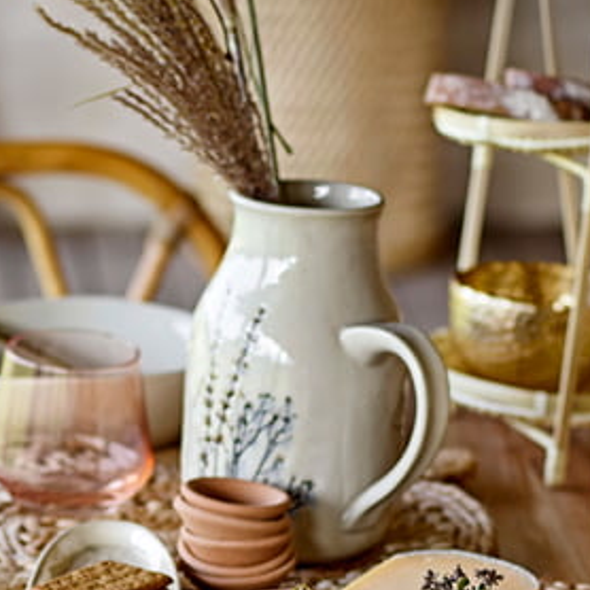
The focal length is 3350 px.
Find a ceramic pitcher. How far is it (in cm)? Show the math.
Location: (310, 368)
Opposite edges: (285, 185), (340, 554)
Size in pixels = sqrt((340 - 285)^2 + (554 - 185)^2) = 373 px
Real size: about 21.8 cm
Depth = focal length * real size / size in pixels = 3350 * 21.8 / 373 = 195.8 cm
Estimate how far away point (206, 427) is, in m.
2.000
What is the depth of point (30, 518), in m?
2.073
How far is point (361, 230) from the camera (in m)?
1.935
